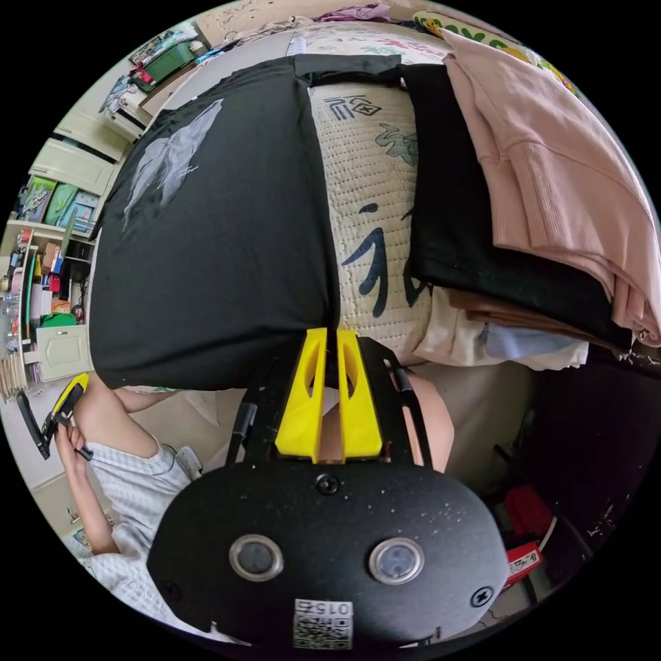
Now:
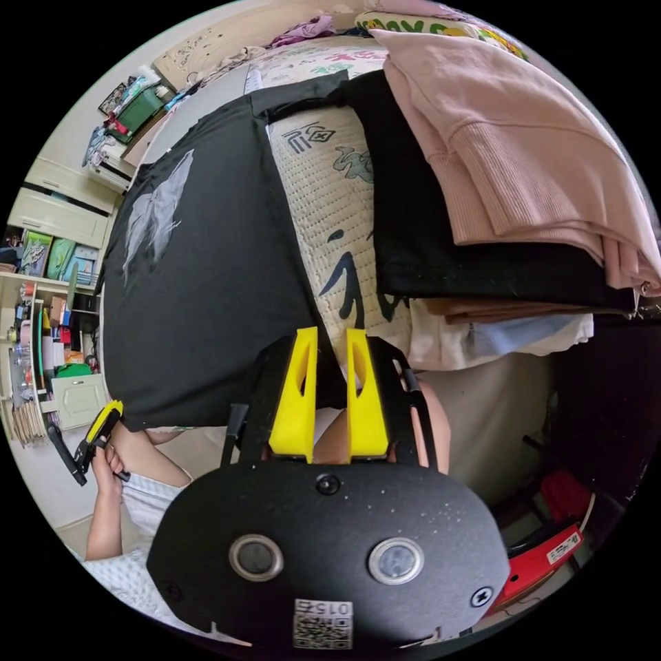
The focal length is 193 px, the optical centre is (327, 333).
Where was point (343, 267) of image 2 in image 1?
[372, 241]
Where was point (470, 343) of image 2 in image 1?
[481, 342]
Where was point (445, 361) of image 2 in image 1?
[455, 356]
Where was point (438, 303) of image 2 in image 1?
[465, 297]
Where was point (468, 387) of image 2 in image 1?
[452, 386]
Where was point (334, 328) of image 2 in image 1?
[351, 303]
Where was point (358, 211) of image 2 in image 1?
[396, 189]
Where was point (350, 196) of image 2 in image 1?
[390, 173]
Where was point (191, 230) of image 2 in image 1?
[209, 177]
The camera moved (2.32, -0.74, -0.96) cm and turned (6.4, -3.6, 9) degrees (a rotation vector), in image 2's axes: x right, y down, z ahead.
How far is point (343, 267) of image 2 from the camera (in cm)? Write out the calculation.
In image 1: (372, 241)
Lens distortion: too large to triangulate
Estimated depth ≈ 17.3 cm
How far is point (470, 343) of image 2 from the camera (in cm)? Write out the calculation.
In image 1: (481, 342)
Lens distortion: too large to triangulate
Estimated depth ≈ 14.1 cm
